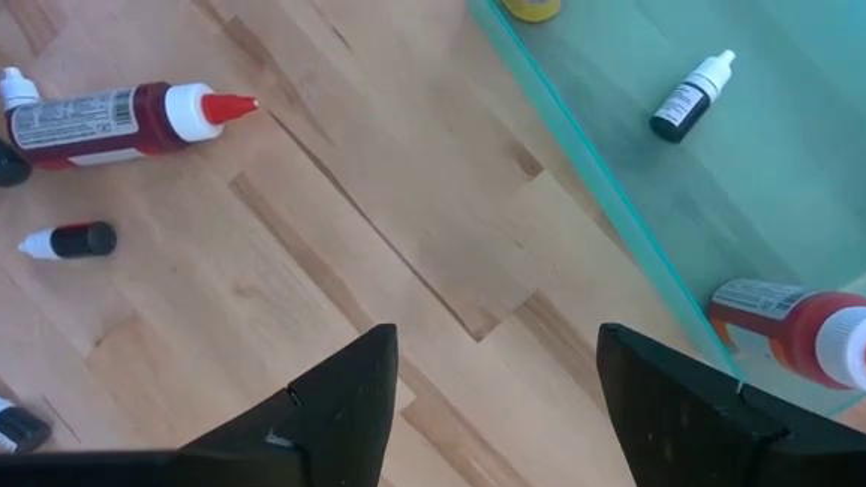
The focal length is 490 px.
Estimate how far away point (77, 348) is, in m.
0.28
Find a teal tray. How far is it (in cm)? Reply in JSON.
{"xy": [782, 201], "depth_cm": 24.6}
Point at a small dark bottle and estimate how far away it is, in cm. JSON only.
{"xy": [689, 102], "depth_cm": 22.8}
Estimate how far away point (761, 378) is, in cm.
25.1
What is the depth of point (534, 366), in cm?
25.9
